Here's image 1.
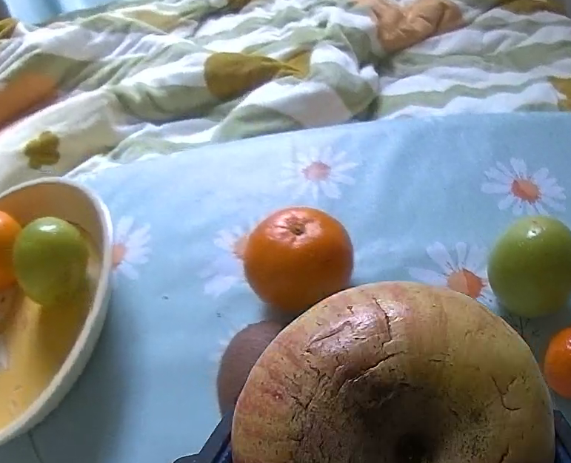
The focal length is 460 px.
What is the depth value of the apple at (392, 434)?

0.074 meters.

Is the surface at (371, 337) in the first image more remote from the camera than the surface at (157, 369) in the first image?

No.

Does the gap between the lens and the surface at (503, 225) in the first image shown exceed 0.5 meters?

No.

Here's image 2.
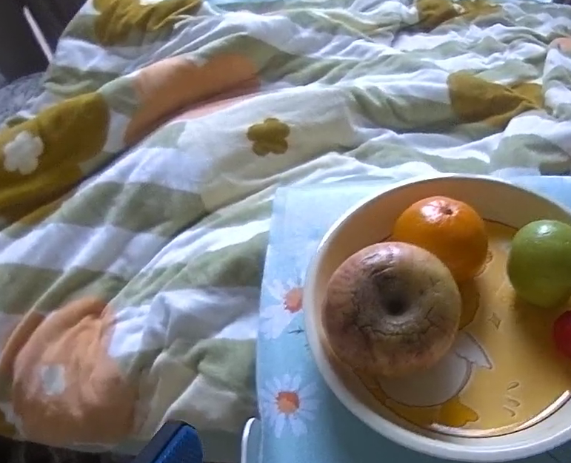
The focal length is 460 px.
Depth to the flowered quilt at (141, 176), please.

0.667 meters.

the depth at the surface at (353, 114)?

0.708 meters.

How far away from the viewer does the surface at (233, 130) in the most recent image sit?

0.699 meters.

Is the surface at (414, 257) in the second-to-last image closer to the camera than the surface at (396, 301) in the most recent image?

No.

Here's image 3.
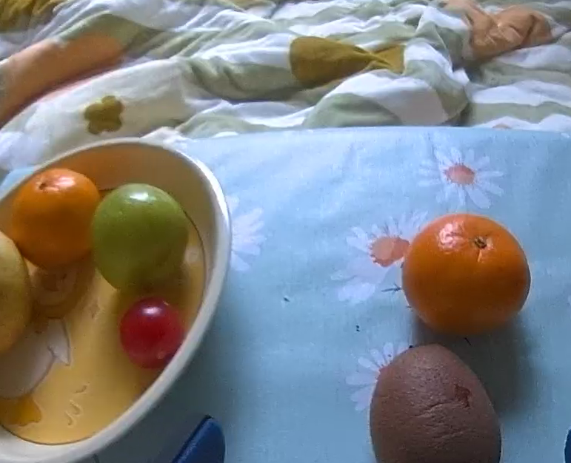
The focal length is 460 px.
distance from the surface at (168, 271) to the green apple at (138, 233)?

0.025 meters.

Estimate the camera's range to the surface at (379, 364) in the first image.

0.076 meters.

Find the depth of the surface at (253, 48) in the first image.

0.835 meters.

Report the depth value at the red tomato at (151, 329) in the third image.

0.190 meters.

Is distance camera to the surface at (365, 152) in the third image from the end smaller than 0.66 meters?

Yes.

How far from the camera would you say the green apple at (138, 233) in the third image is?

0.203 meters.

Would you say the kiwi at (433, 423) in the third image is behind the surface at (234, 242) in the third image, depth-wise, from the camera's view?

No.

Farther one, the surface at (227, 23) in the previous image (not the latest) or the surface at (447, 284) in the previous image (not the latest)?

The surface at (227, 23) in the previous image (not the latest).

